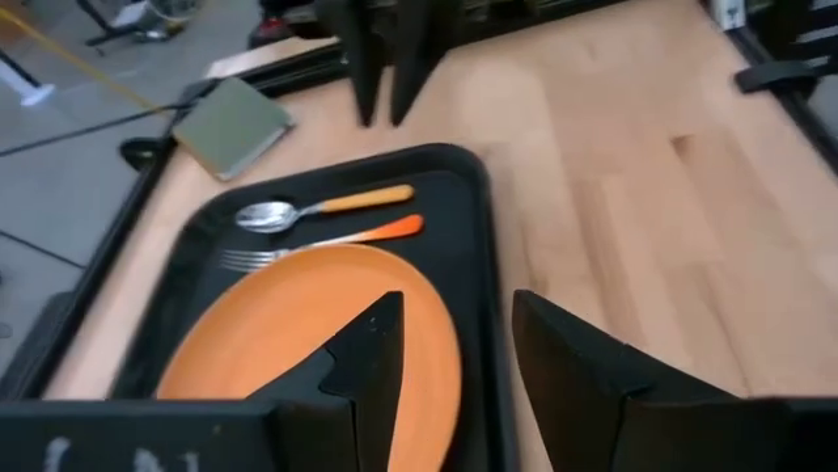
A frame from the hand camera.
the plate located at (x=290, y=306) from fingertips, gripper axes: 13 cm left, then 13 cm down, then 24 cm forward
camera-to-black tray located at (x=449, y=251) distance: 37 cm
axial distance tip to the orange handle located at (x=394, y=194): 31 cm
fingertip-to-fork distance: 39 cm
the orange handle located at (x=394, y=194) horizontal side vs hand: left
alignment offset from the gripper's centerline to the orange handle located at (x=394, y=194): 4 cm left, then 5 cm down
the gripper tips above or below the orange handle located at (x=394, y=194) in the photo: below
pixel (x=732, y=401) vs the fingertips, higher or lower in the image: lower
